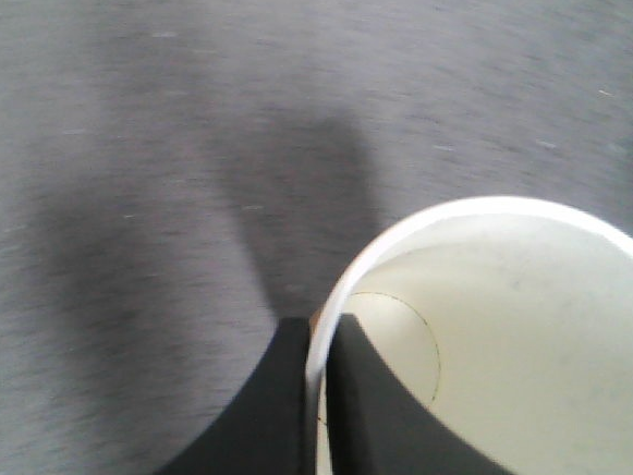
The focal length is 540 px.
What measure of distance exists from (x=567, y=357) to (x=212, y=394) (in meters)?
0.17

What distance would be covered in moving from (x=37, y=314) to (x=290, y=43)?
0.19 metres

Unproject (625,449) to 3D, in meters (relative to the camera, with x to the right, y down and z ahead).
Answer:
(0.064, 0.044, 0.114)

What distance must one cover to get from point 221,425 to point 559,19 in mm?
309

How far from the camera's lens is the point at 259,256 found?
0.26 meters

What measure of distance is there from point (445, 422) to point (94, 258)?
0.580ft

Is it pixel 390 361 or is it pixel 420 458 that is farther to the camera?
pixel 390 361

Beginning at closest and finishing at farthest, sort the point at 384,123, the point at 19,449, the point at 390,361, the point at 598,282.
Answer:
the point at 598,282 < the point at 390,361 < the point at 19,449 < the point at 384,123

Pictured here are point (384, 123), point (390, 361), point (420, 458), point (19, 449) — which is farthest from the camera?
point (384, 123)

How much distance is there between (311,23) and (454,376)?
0.683 feet

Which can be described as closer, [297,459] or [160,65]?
[297,459]

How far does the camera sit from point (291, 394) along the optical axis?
0.09 meters

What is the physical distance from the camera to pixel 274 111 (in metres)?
0.28

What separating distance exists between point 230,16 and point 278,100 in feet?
0.19

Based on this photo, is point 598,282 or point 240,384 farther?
point 240,384

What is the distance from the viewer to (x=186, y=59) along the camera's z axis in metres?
0.28

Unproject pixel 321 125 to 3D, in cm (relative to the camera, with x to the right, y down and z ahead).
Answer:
(0.3, -5.9, 28.1)

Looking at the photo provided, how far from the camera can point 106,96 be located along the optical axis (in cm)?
27.8

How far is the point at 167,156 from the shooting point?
27.2cm

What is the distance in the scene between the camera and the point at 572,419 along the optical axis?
12.6 cm

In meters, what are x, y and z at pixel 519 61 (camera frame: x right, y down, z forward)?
(0.111, -0.097, 0.294)

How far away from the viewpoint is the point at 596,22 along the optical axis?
302 millimetres

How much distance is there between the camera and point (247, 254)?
0.26m
